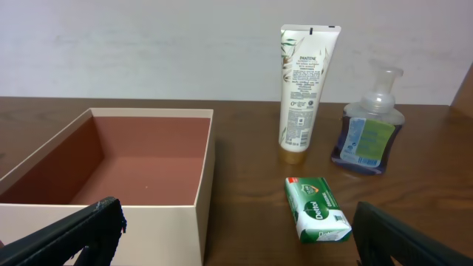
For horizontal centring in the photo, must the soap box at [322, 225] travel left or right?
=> left
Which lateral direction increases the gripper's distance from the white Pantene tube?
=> left
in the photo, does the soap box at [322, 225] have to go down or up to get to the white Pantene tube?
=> up
